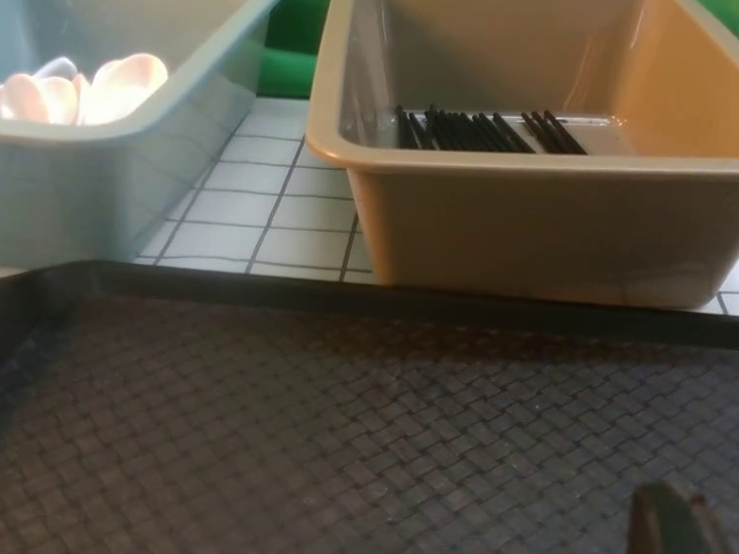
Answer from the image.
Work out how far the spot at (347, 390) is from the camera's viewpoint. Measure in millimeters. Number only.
373
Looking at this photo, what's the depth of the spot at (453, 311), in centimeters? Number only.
41.2
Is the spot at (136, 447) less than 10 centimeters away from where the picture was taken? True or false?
false
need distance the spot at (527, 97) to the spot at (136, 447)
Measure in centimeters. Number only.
40.8
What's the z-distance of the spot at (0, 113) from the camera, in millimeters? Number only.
542
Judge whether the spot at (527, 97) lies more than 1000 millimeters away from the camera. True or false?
false
